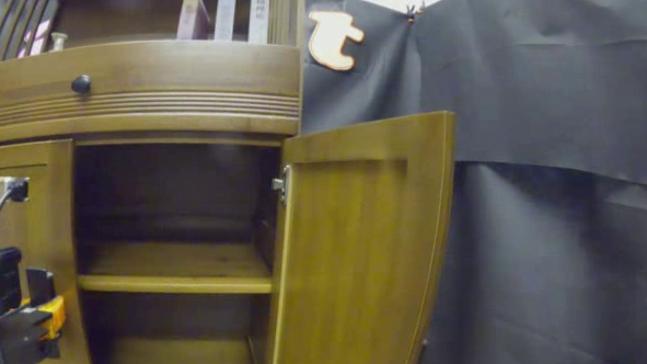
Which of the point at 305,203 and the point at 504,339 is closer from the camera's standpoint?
the point at 305,203

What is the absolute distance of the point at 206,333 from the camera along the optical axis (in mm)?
788

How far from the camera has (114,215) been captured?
722mm

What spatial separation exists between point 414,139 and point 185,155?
67.7 cm

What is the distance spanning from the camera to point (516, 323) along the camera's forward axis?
0.700 m

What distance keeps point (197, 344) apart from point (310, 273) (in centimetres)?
56.2

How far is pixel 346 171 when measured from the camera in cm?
31.6

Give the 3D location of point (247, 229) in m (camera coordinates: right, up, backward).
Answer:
(-0.185, -0.131, -0.837)

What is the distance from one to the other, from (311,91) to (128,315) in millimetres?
916

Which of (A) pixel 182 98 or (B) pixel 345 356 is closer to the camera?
(B) pixel 345 356

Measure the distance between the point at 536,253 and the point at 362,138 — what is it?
661 mm

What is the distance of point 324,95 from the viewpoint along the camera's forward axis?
1.110 m

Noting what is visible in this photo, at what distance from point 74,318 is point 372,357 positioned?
1.390ft

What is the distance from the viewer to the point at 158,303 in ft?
2.460

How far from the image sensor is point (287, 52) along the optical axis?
1.558 feet

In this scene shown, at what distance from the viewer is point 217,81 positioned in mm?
438

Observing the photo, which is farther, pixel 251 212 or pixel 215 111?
pixel 251 212

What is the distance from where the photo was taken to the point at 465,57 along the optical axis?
38.95 inches

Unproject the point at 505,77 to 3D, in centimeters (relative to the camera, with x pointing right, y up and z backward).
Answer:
(50.6, 36.0, -83.7)

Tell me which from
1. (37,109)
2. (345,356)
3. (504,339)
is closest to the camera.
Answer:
(345,356)

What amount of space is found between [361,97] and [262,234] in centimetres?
73.9

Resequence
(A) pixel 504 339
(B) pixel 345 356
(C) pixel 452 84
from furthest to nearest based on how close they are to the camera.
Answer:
(C) pixel 452 84 → (A) pixel 504 339 → (B) pixel 345 356

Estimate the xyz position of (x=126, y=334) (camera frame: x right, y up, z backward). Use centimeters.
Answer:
(-50.0, -42.4, -70.2)
